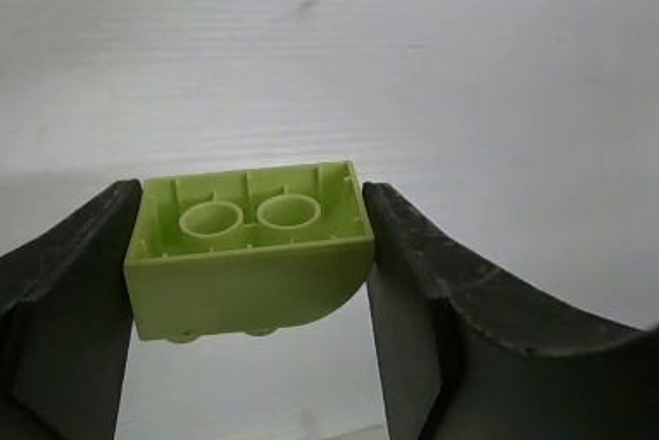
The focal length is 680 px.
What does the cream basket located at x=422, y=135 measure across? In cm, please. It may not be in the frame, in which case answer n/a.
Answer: n/a
Point to the lime brick, then give the depth in cm. It may not be in the frame, in which case answer n/a.
Answer: x=251, y=249, 12.7cm
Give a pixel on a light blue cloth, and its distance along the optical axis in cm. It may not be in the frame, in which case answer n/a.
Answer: n/a
